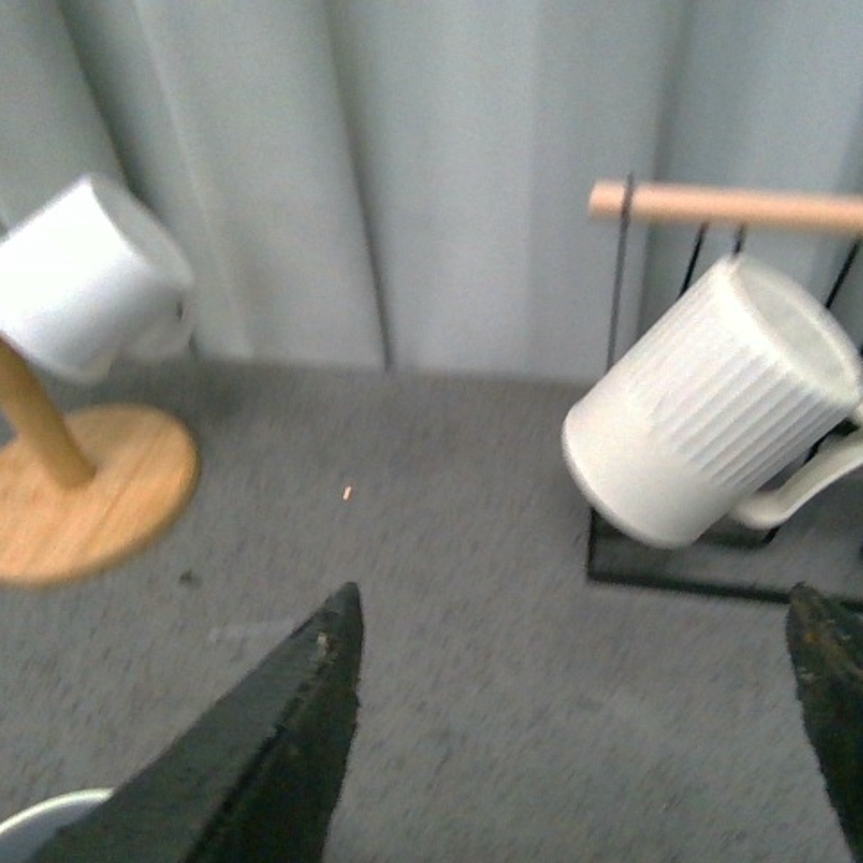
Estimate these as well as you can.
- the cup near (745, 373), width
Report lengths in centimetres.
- ~11.8 cm
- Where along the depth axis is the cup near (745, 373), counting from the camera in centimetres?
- ~24.5 cm
